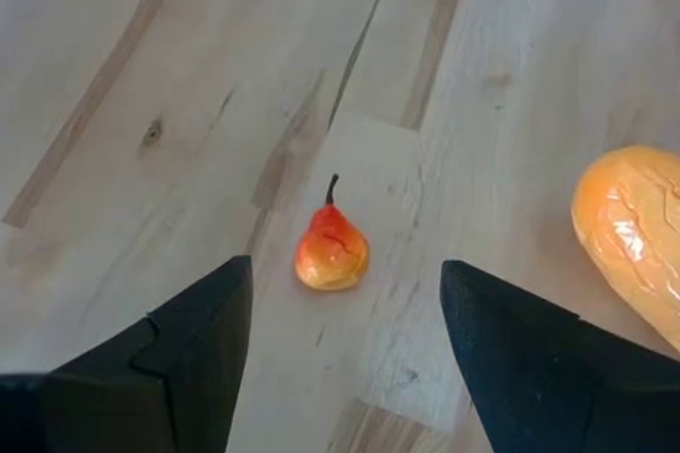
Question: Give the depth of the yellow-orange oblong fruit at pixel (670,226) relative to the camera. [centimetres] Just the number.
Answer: 16.0

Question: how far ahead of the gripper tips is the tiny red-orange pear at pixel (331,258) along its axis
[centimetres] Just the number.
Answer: 7.0

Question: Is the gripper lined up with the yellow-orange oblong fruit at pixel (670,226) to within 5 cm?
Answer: no

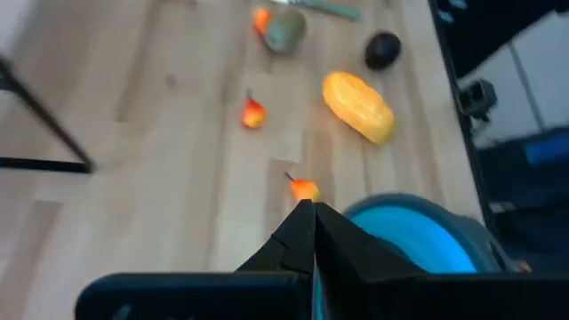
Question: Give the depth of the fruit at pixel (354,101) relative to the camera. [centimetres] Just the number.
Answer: 34.3

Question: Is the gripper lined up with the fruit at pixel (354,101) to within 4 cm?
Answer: no

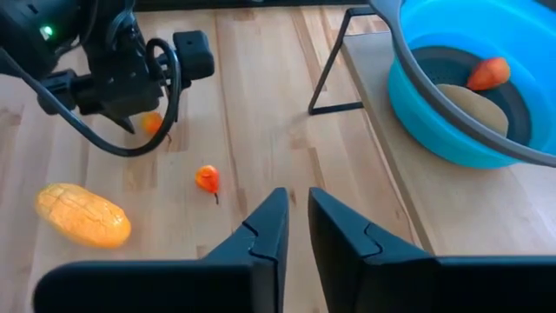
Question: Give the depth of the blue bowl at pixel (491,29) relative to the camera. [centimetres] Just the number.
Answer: 27.6

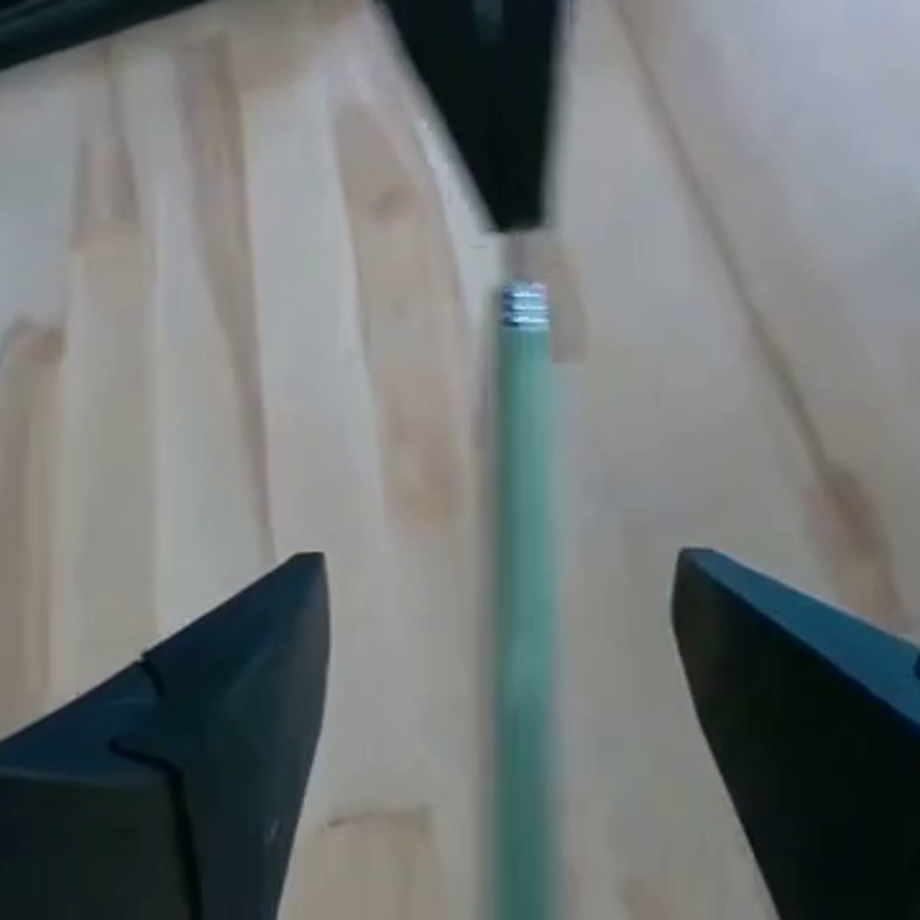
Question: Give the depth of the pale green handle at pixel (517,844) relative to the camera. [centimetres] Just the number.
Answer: 24.3

